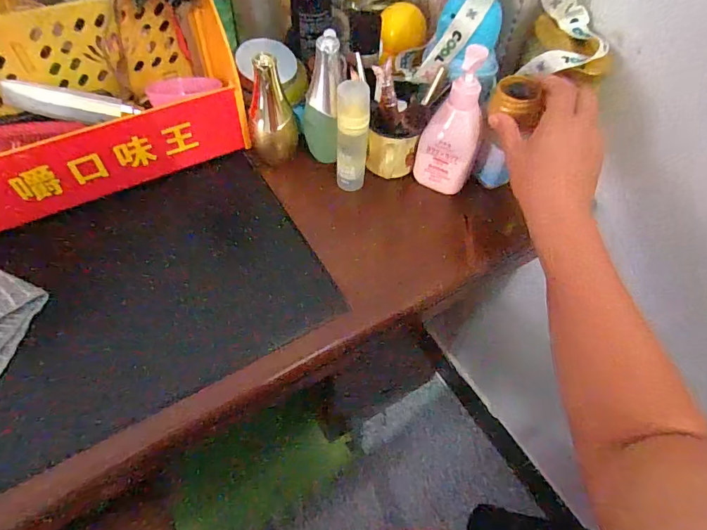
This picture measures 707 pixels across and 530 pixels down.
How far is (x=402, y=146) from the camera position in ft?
1.699

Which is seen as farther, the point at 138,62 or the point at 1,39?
the point at 138,62

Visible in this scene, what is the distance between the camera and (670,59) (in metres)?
0.418

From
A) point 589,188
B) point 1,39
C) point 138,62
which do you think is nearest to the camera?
point 589,188

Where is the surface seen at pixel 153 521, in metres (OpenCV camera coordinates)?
(-0.214, 0.274, 0.462)

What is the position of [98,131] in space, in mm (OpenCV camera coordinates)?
(-271, -142, 458)

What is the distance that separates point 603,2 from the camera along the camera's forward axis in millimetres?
450

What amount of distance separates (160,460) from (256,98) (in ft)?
1.386

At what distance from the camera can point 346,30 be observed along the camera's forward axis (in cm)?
57.0

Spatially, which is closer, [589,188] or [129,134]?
[589,188]

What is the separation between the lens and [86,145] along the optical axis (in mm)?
461

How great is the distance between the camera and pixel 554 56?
1.469 ft

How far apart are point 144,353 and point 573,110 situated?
20.83 inches

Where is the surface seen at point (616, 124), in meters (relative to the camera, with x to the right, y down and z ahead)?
(0.301, -0.161, 0.492)

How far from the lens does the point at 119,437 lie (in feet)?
1.537

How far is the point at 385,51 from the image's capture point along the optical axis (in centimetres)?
56.2

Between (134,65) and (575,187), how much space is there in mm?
510

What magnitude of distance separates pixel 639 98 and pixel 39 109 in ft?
2.183

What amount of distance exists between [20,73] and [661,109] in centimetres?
67.9

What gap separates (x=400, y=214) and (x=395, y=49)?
8.44 inches

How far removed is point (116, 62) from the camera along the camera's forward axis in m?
0.502

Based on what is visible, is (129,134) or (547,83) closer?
(547,83)

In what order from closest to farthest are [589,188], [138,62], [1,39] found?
1. [589,188]
2. [1,39]
3. [138,62]
